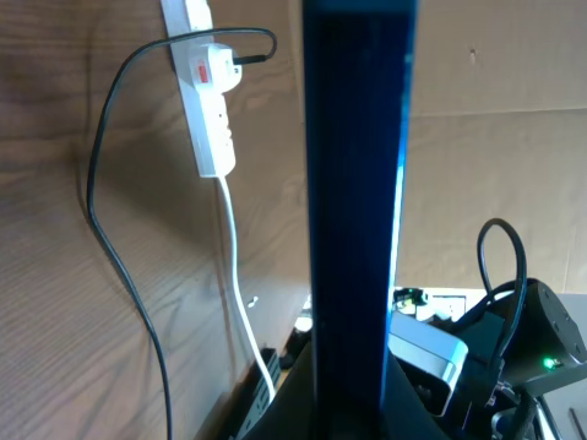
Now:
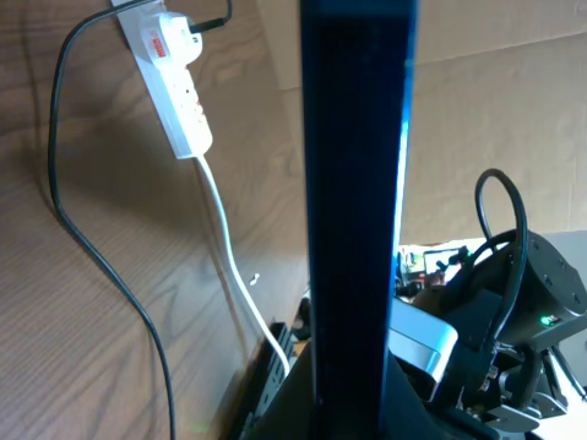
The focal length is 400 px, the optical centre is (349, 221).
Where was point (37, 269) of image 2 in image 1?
[61, 266]
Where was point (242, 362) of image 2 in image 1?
[229, 384]
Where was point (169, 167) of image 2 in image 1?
[192, 183]
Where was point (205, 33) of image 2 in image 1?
[245, 66]
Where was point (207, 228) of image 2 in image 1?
[217, 246]
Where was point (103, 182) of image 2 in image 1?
[132, 191]
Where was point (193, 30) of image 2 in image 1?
[235, 61]
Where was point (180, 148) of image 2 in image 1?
[205, 167]
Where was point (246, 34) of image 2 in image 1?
[278, 68]
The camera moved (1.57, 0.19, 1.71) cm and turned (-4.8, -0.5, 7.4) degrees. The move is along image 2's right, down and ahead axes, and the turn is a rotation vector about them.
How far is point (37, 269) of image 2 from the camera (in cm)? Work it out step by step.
Match in image 1: (61, 266)
Lens distortion: small
With the camera's turn undone = (61, 266) rotated by (4.8, 0.5, -7.4) degrees = (75, 268)
Shift in x = 75 − 37 = 38 px
Pixels from centre = 75 − 349 = -274 px
Depth = (focal length × move right − pixels from centre × move ahead) ÷ shift = (400 × 1.57 − (-274) × 1.71) ÷ 38 = (628 − (-468.54)) ÷ 38 = 1096.54 ÷ 38 = 28.9 cm
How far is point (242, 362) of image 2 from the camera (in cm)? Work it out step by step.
Match in image 1: (229, 384)
Lens distortion: small
With the camera's turn undone = (229, 384) rotated by (4.8, 0.5, -7.4) degrees = (256, 359)
Shift in x = 256 − 242 = 14 px
Pixels from centre = 256 − 349 = -93 px
Depth = (focal length × move right − pixels from centre × move ahead) ÷ shift = (400 × 1.57 − (-93) × 1.71) ÷ 14 = (628 − (-159.03)) ÷ 14 = 787.03 ÷ 14 = 56.2 cm
